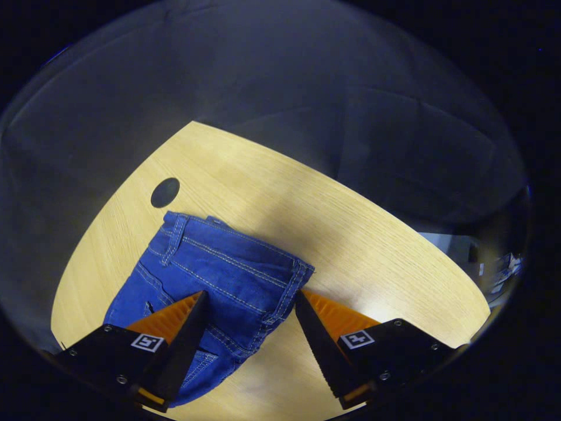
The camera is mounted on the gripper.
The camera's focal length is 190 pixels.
In this image, is the spot at (x=208, y=193) over 400 mm away from the camera?
Answer:
no
I'd like the distance from the camera to the spot at (x=288, y=90).
Answer:
344 mm
Which is closer to the camera if you compare the spot at (x=246, y=74) and the spot at (x=343, y=87)?
Answer:
the spot at (x=246, y=74)
Need depth of the spot at (x=287, y=243) from the camera.
Answer:
207 mm
How much extra depth does the spot at (x=158, y=117) have over the spot at (x=298, y=214)?
Answer:
53 mm
